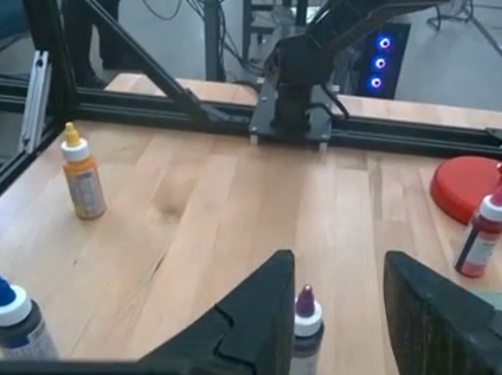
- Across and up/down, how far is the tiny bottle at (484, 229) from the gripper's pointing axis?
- Right by 193 mm; down by 133 mm.
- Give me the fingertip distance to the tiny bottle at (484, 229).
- 411 mm.
